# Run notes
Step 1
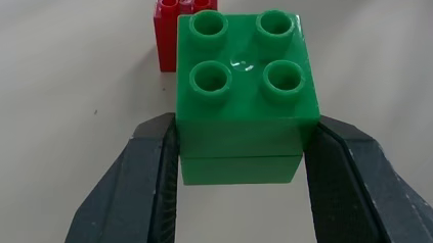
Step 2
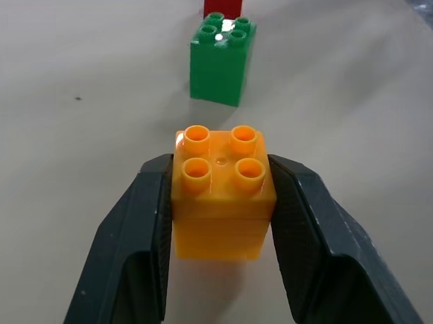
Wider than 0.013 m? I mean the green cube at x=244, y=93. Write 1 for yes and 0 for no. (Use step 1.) 1
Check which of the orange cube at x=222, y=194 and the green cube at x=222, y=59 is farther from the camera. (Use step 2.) the green cube
